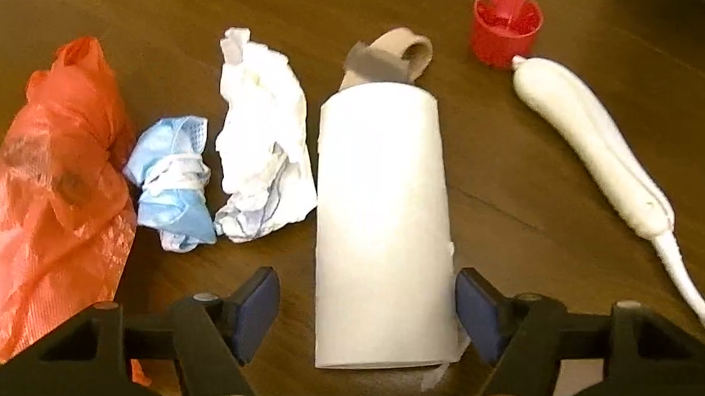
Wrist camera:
If the image were rotated 180 degrees, which side of the blue face mask would the red cap at pixel (508, 21) be on, left or right?
A) right
B) left
Answer: B
To shift a digital zoom from framing the red cap at pixel (508, 21) to framing the paper roll, which horizontal direction must the view pan in the image, left or right?
A) left
B) right
Answer: A
Is the claim 'the blue face mask is not on the left side of the photo' correct?
A) yes
B) no
Answer: B
With focus locked on the paper roll, does the red cap at pixel (508, 21) sit in front of the focus or behind the focus?
A) in front of the focus
B) behind the focus
Answer: B
